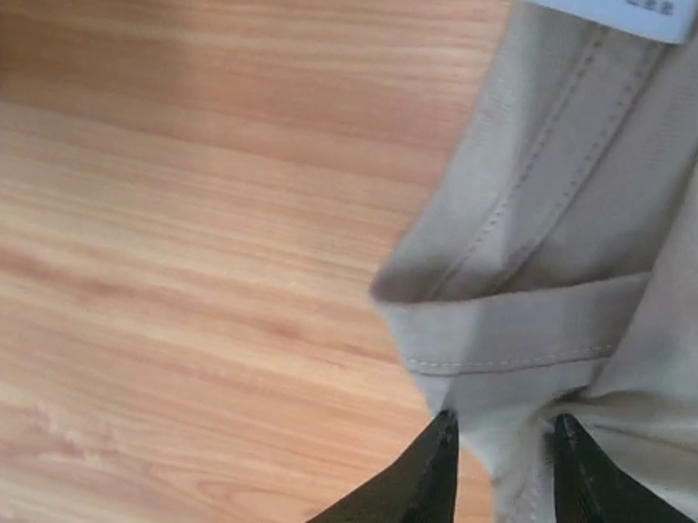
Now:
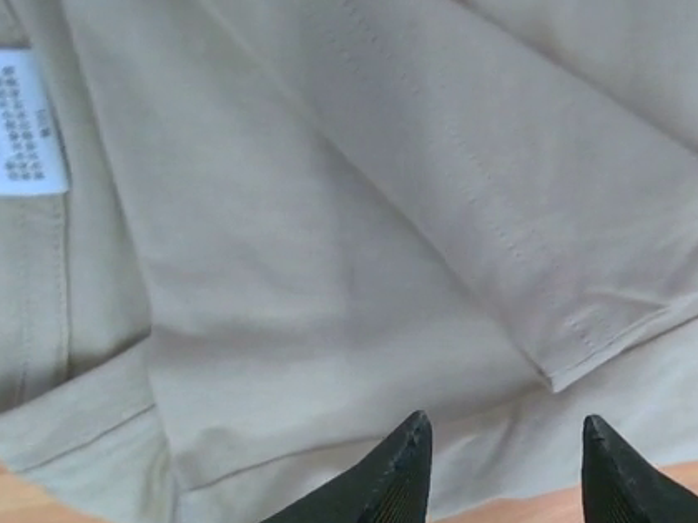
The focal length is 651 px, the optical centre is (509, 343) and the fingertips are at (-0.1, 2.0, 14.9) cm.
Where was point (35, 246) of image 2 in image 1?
[583, 108]
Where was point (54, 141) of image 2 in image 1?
out of view
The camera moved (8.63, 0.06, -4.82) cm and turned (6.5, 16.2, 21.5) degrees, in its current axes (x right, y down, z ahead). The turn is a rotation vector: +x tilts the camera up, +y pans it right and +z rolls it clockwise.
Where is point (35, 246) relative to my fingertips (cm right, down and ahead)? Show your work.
Match in image 1: (583, 108)
Lens distortion: small
Without the rotation = (583, 108) rotated by (-6.5, -16.2, -21.5) degrees = (325, 206)
Parallax in x = 325 − 35 = 290 px
Pixels from centre = 325 − 509 = -184 px
Depth = (focal length × move right − pixels from centre × move ahead) ÷ parallax = (651 × 8.63 − (-184) × (-4.82)) ÷ 290 = (5618.13 − 886.88) ÷ 290 = 4731.25 ÷ 290 = 16.3 cm
Right of the camera ≈ -12.1 cm
Down from the camera ≈ -2.5 cm
Offset = (right, down, depth) − fingertips = (-12.1, -2.5, 16.3) − (-0.1, 2.0, 14.9) = (-12.0, -4.5, 1.4) cm
Between the fingers? no
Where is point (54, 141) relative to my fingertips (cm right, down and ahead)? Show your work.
Match in image 1: out of view, so can't triangulate
Depth ≈ 14.7 cm
Right of the camera ≈ -10.5 cm
Down from the camera ≈ -4.6 cm
Offset = (right, down, depth) − fingertips = (-10.5, -4.6, 14.7) − (-0.1, 2.0, 14.9) = (-10.4, -6.6, -0.2) cm
Between the fingers? no
